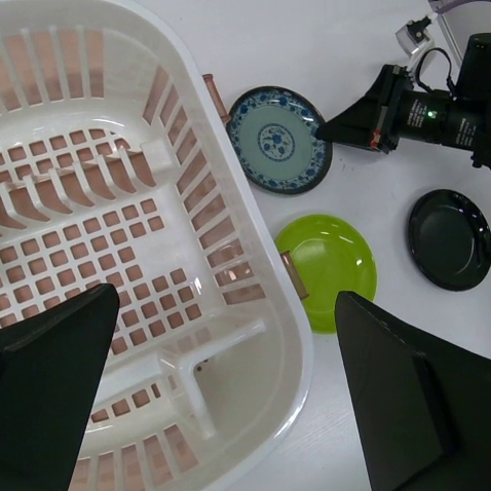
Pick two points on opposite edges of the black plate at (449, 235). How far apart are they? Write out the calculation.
Real span ≈ 14.7 cm
Edges: (450, 190), (450, 290)
Span in pixels = 290 - 190 = 100 px
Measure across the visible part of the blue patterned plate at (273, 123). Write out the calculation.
Real span ≈ 14.9 cm
Edges: (261, 87), (299, 192)
Span in pixels = √((299 - 261)² + (192 - 87)²) = 112 px
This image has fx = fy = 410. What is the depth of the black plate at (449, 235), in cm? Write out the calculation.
Depth = focal length · real span / span in pixels = 410 · 14.7 / 100 = 60.3 cm
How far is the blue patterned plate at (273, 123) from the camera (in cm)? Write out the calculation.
Depth = focal length · real span / span in pixels = 410 · 14.9 / 112 = 54.5 cm
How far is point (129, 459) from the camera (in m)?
0.366
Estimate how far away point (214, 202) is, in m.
0.381
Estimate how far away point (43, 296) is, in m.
0.413
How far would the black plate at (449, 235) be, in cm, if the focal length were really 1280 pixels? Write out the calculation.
Depth = focal length · real span / span in pixels = 1280 · 14.7 / 100 = 188.2 cm
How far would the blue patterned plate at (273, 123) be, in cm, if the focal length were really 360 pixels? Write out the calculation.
Depth = focal length · real span / span in pixels = 360 · 14.9 / 112 = 47.9 cm
